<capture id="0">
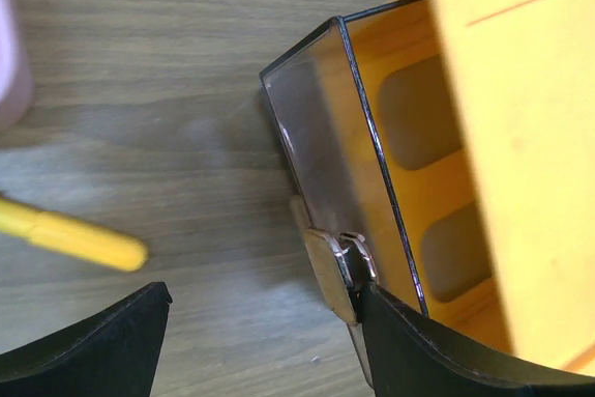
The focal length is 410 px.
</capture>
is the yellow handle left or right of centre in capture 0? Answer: Left
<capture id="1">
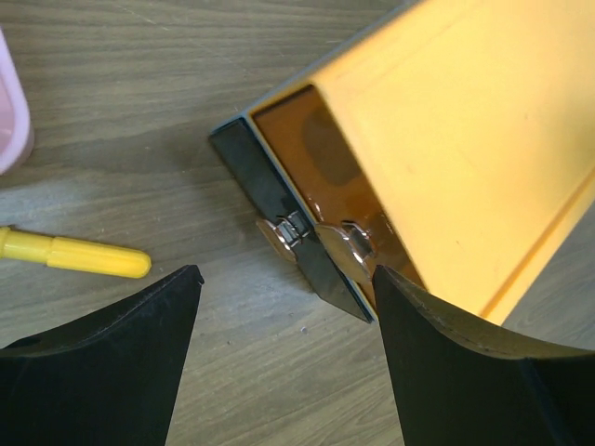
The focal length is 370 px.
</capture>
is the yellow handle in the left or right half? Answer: Left
